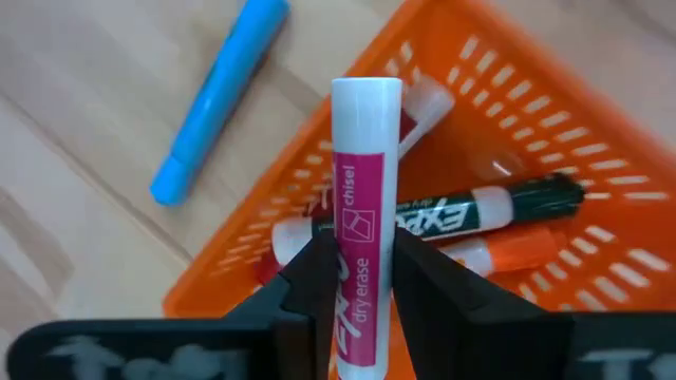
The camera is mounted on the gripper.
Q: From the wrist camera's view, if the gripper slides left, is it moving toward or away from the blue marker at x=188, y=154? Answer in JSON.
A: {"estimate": "toward"}
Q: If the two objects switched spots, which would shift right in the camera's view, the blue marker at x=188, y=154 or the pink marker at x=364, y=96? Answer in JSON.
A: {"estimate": "the blue marker"}
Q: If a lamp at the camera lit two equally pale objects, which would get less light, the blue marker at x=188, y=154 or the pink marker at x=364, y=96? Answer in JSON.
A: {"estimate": "the blue marker"}
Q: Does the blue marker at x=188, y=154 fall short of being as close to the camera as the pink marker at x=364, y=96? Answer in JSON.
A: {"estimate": "yes"}
